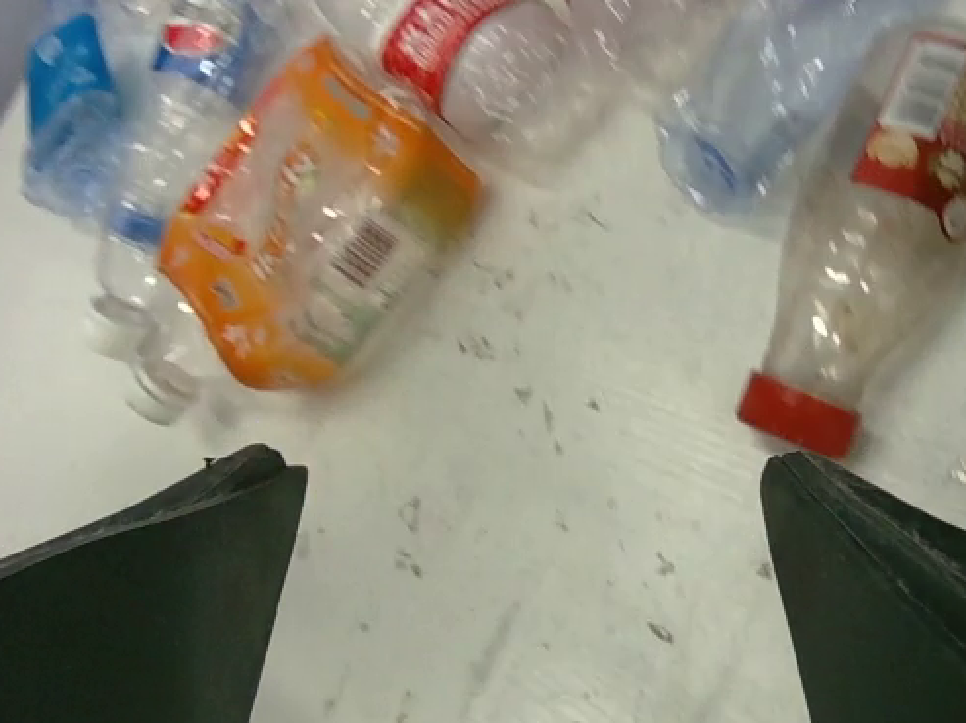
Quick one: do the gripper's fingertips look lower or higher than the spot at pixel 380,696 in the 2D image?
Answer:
Higher
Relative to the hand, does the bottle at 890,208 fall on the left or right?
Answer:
Right
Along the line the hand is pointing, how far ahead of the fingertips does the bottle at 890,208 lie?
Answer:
Roughly 129 mm
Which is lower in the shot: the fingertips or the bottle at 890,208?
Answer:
The fingertips
